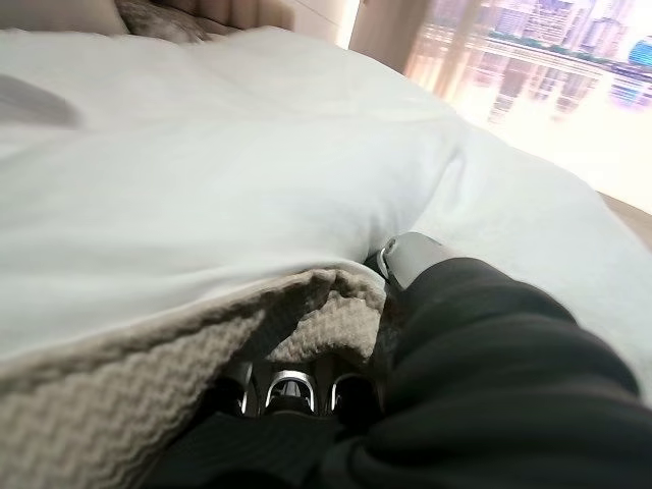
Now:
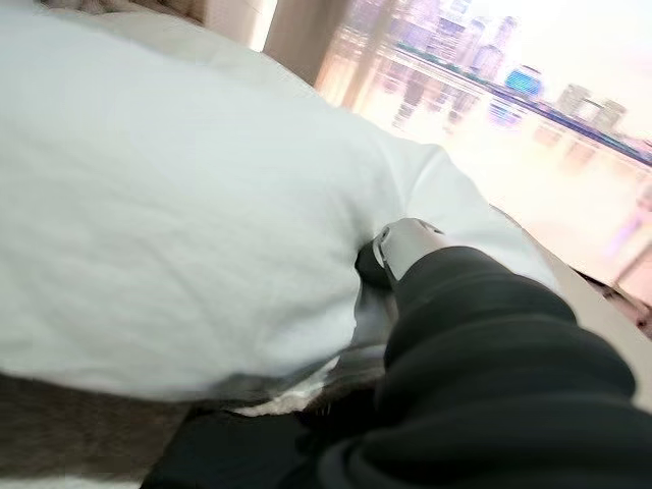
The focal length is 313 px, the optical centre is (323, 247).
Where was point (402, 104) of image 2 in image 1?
[499, 97]
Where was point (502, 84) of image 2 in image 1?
[626, 60]
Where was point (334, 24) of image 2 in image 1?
[416, 25]
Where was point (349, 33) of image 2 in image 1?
[434, 30]
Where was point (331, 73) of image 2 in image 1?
[416, 74]
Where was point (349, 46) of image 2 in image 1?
[434, 44]
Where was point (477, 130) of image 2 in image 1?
[595, 116]
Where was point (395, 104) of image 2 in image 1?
[491, 98]
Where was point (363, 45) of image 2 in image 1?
[449, 41]
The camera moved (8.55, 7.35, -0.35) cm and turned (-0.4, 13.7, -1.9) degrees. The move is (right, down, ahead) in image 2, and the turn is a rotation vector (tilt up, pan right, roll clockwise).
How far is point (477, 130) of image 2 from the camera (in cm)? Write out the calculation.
In image 1: (595, 116)
Lens distortion: small
Without the rotation = (595, 116) rotated by (0.4, -13.7, 1.9) degrees = (488, 140)
Parallax in x = 488 - 477 = 11 px
Pixels from centre = 488 - 323 = 165 px
Depth = (focal length * move right - pixels from centre * move ahead) / parallax = (313 * 8.55 - 165 * (-0.35)) / 11 = (2676.15 - (-57.75)) / 11 = 2733.9 / 11 = 248.5 cm
